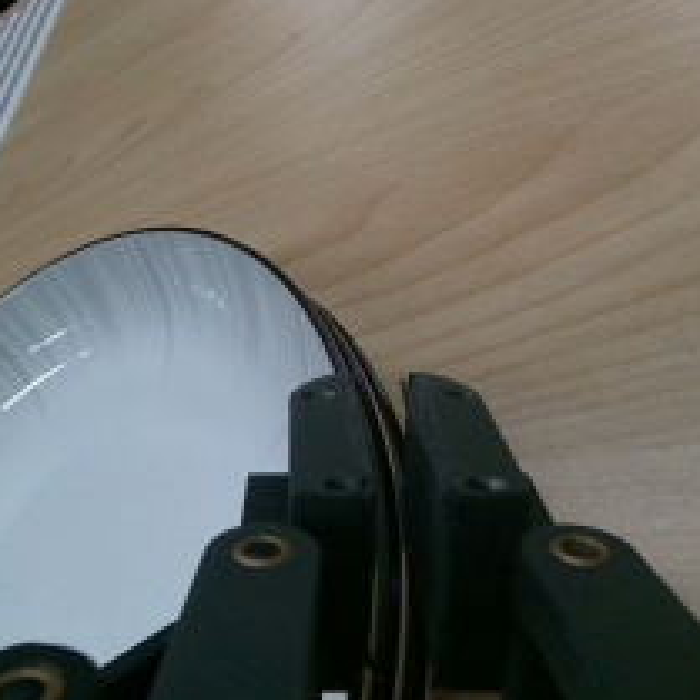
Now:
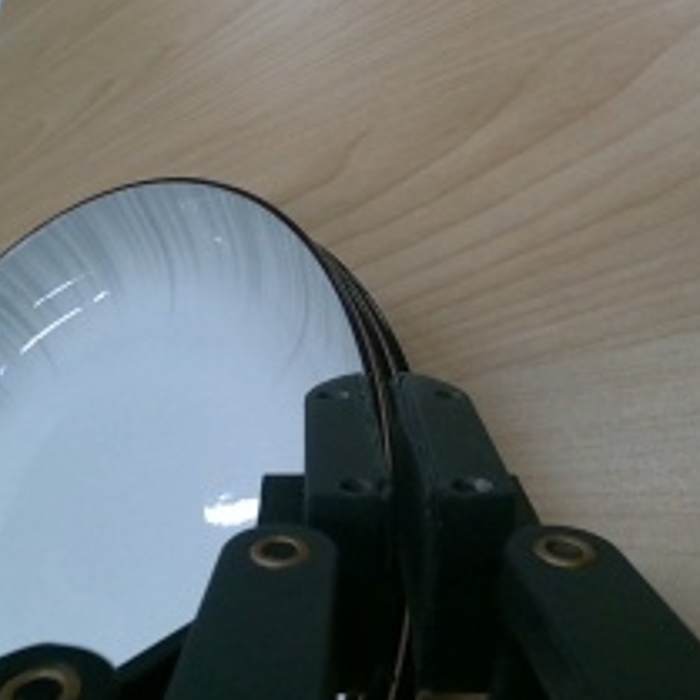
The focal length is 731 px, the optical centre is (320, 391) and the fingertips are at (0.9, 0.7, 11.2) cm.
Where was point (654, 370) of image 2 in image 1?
[692, 477]
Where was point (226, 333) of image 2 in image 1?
[220, 399]
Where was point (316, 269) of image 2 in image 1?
[311, 332]
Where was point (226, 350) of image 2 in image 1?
[219, 417]
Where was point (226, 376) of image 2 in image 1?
[217, 446]
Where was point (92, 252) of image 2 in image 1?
[90, 300]
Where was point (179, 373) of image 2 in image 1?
[170, 437]
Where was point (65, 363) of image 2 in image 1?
[57, 414]
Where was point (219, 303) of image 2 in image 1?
[215, 361]
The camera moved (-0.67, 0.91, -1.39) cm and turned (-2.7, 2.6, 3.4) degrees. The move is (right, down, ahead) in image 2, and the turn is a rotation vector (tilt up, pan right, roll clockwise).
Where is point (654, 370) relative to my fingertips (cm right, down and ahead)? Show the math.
Match in image 1: (692, 477)
Lens distortion: small
Without the rotation = (692, 477) rotated by (2.7, -2.6, -3.4) degrees = (653, 420)
Disparity in y = 420 − 370 = 50 px
Pixels from centre = 420 − 391 = 29 px
Depth = (focal length × move down − pixels from centre × move ahead) ÷ disparity = (731 × 0.91 − 29 × (-1.39)) ÷ 50 = (665.21 − (-40.31)) ÷ 50 = 705.52 ÷ 50 = 14.1 cm
Right of the camera = (x − centre x) × depth ÷ focal length = (654 − 320) × 14.1 ÷ 731 = 6.4 cm
Down from the camera = (y − centre y) × depth ÷ focal length = (370 − 391) × 14.1 ÷ 731 = -0.4 cm
From the fingertips = (right, down, depth) − fingertips = (6.4, -0.4, 14.1) − (0.9, 0.7, 11.2) = (5.5, -1.1, 2.9) cm
Between the fingers? no
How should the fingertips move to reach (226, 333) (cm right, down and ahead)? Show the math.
Match in image 1: (220, 399)
Lens distortion: small
Without the rotation = (220, 399) rotated by (2.7, -2.6, -3.4) degrees = (186, 371)
Disparity in x = 186 − 226 = -40 px
Pixels from centre = 186 − 320 = -134 px
Depth = (focal length × move right − pixels from centre × move ahead) ÷ disparity = (731 × (-0.67) − (-134) × (-1.39)) ÷ (-40) = (-489.77 − 186.26) ÷ (-40) = -676.03 ÷ (-40) = 16.9 cm
Right of the camera = (x − centre x) × depth ÷ focal length = (226 − 320) × 16.9 ÷ 731 = -2.2 cm
Down from the camera = (y − centre y) × depth ÷ focal length = (333 − 391) × 16.9 ÷ 731 = -1.3 cm
From the fingertips = (right, down, depth) − fingertips = (-2.2, -1.3, 16.9) − (0.9, 0.7, 11.2) = (-3.1, -2.0, 5.7) cm
Between the fingers? no
